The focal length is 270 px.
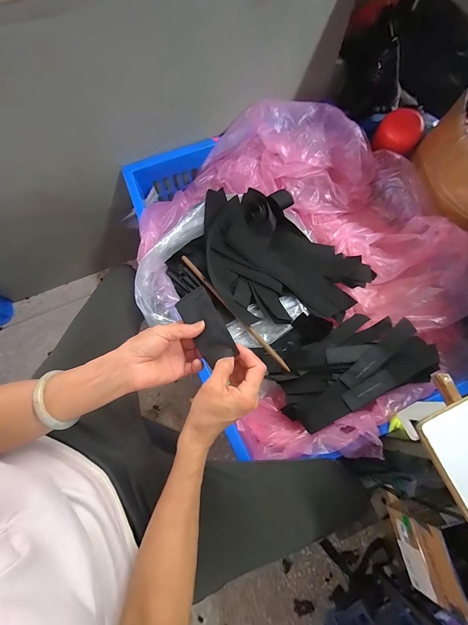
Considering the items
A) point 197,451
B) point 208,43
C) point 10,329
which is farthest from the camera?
point 10,329

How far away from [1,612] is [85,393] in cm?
17.4

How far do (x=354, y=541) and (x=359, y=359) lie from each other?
2.111 feet

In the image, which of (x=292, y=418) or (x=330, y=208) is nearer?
(x=292, y=418)

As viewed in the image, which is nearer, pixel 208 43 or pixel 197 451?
pixel 197 451

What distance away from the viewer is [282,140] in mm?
719

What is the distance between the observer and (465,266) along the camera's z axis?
1.866ft

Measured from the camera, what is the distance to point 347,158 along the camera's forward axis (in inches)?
27.05

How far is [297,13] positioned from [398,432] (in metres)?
0.886

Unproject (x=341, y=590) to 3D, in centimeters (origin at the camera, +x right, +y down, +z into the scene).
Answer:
(30.8, 79.5, 78.6)

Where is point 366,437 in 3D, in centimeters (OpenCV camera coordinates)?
(24.5, 23.2, 50.8)

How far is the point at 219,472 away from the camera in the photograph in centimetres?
45.0

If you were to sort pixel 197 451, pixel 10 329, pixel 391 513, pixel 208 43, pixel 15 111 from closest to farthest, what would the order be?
pixel 197 451
pixel 15 111
pixel 208 43
pixel 391 513
pixel 10 329

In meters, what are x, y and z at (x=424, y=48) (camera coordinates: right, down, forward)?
(0.724, -1.001, 1.046)

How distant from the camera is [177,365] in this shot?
37.6cm

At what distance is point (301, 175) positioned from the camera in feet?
2.357

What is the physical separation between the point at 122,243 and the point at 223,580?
0.905m

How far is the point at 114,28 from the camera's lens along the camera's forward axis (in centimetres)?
50.0

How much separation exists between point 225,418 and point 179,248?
1.353 ft

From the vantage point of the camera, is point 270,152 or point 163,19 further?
point 270,152

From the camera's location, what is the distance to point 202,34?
0.585 metres

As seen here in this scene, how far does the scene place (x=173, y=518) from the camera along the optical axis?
295 millimetres

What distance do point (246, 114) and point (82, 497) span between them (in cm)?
83.8
